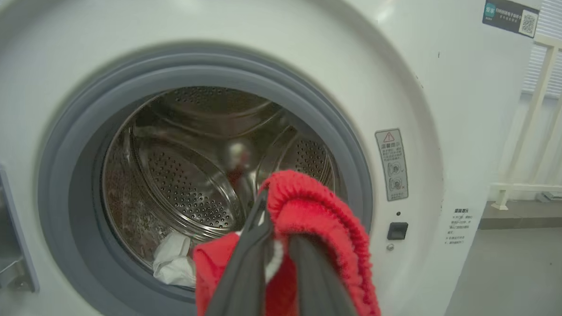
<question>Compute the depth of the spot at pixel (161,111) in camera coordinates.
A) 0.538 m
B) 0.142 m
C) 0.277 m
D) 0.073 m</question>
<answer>A) 0.538 m</answer>
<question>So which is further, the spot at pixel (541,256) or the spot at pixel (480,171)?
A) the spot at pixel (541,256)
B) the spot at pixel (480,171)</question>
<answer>A) the spot at pixel (541,256)</answer>
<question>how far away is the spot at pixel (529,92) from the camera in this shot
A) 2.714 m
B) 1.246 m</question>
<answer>B) 1.246 m</answer>
